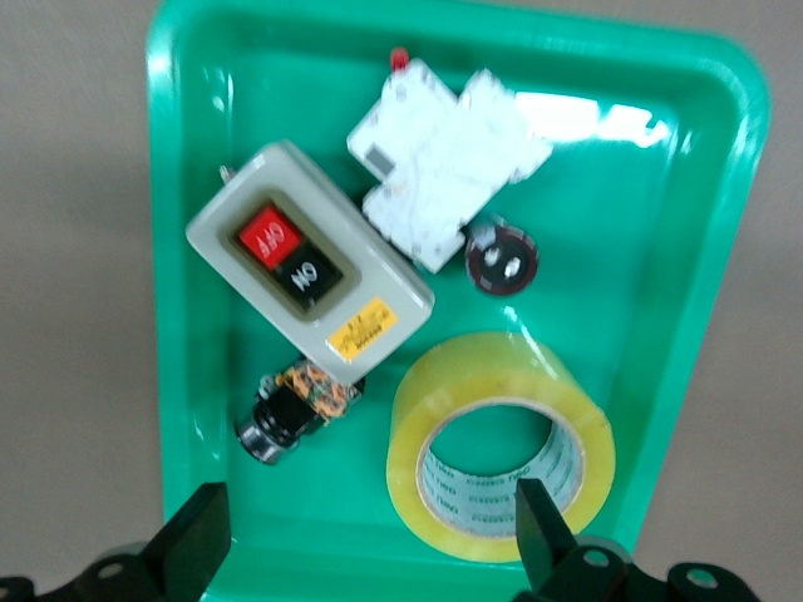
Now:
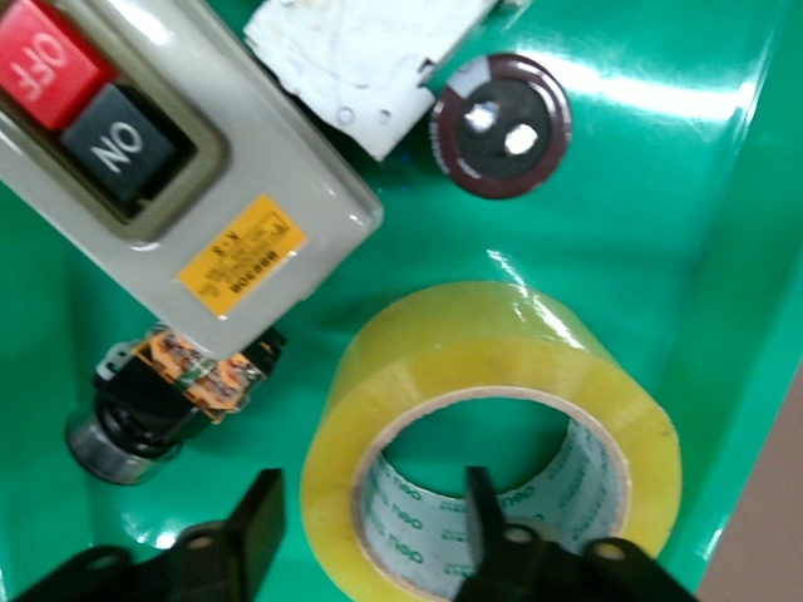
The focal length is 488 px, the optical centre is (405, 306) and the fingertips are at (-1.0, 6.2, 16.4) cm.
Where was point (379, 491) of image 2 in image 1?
[428, 469]
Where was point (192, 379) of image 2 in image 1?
[316, 397]
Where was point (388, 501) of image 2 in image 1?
[434, 475]
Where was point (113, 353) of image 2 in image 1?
[263, 381]
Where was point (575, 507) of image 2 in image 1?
[555, 476]
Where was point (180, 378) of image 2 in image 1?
[309, 396]
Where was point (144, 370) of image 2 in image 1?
[289, 392]
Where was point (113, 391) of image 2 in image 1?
[269, 406]
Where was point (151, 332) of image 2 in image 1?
[293, 370]
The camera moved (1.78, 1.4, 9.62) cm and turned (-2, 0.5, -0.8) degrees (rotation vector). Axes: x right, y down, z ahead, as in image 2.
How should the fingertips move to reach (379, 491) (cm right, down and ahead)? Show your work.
In image 1: (428, 469)
Lens distortion: small
Without the rotation = (428, 469) rotated by (2, -0.5, 0.8) degrees = (421, 450)
Disparity in x = 421 - 379 = 42 px
Pixels from centre = 421 - 405 = 16 px
Depth = (focal length * move right - pixels from centre * move ahead) / disparity = (488 * 1.78 - 16 * 9.62) / 42 = (868.64 - 153.92) / 42 = 714.72 / 42 = 17.0 cm
Right of the camera = (x - centre x) * depth / focal length = (379 - 405) * 17.0 / 488 = -0.9 cm
Down from the camera = (y - centre y) * depth / focal length = (491 - 306) * 17.0 / 488 = 6.4 cm
From the fingertips = (right, down, depth) - fingertips = (-0.9, 6.4, 17.0) - (-1.0, 6.2, 16.4) = (0.1, 0.2, 0.6) cm
Is that point where the fingertips would close? maybe
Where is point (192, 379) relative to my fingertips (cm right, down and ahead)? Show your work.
In image 1: (316, 397)
Lens distortion: small
Without the rotation = (316, 397) rotated by (2, -0.5, 0.8) degrees = (311, 378)
Disparity in x = 311 - 192 = 119 px
Pixels from centre = 311 - 405 = -94 px
Depth = (focal length * move right - pixels from centre * move ahead) / disparity = (488 * 1.78 - (-94) * 9.62) / 119 = (868.64 - (-904.28)) / 119 = 1772.92 / 119 = 14.9 cm
Right of the camera = (x - centre x) * depth / focal length = (192 - 405) * 14.9 / 488 = -6.5 cm
Down from the camera = (y - centre y) * depth / focal length = (379 - 306) * 14.9 / 488 = 2.2 cm
From the fingertips = (right, down, depth) - fingertips = (-6.5, 2.2, 14.9) - (-1.0, 6.2, 16.4) = (-5.5, -4.0, -1.5) cm
Is that point where the fingertips would close? no
